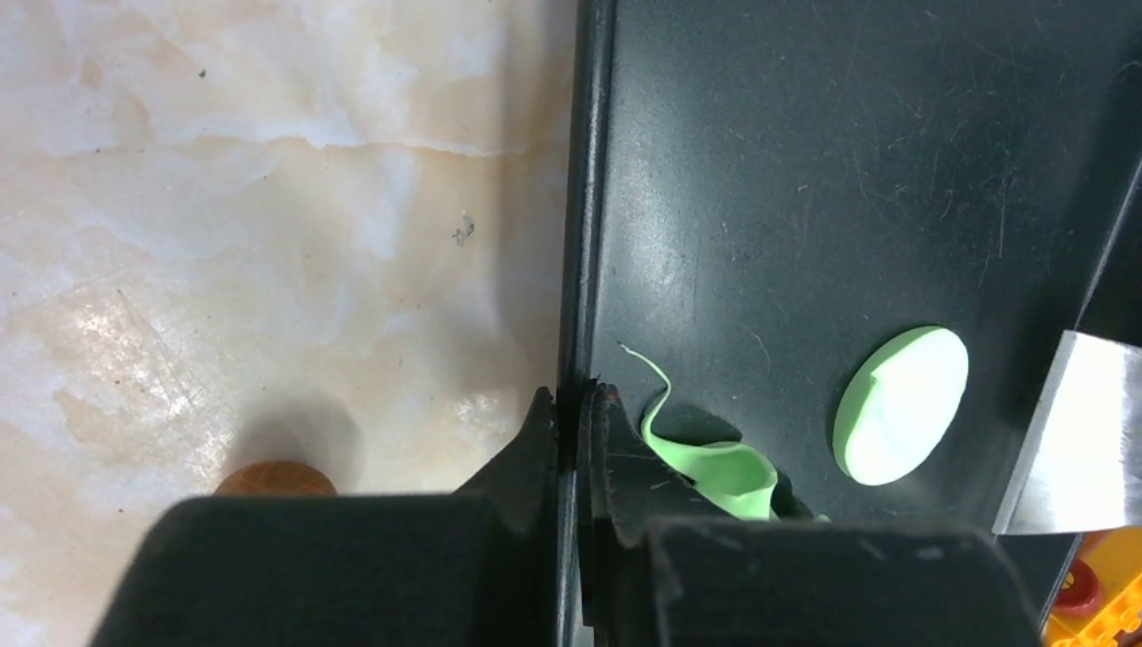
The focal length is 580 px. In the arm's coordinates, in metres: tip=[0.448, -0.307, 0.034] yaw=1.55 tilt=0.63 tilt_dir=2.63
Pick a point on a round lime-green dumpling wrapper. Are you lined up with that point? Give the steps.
Round lime-green dumpling wrapper: pixel (901, 396)
Where the gripper would land, going straight down: (564, 378)
Gap right in the picture ≈ 0.124 m
Gap up in the picture ≈ -0.023 m
Picture right, in the arm's axes = (cos(yaw), sin(yaw)) = (cos(1.55), sin(1.55)) = (0.021, 1.000)
Picture up, in the arm's axes = (-sin(yaw), cos(yaw)) = (-1.000, 0.021)
Move = gap right * picture right + gap up * picture up = 0.124 * (0.021, 1.000) + (-0.023) * (-1.000, 0.021) = (0.026, 0.124) m
Goal = tip + move = (0.448, -0.307) + (0.026, 0.124) = (0.474, -0.183) m
Length of the move = sqrt(0.026^2 + 0.124^2) = 0.127 m
Lined up (within 0.02 m)? 0.127 >= 0.02, so no
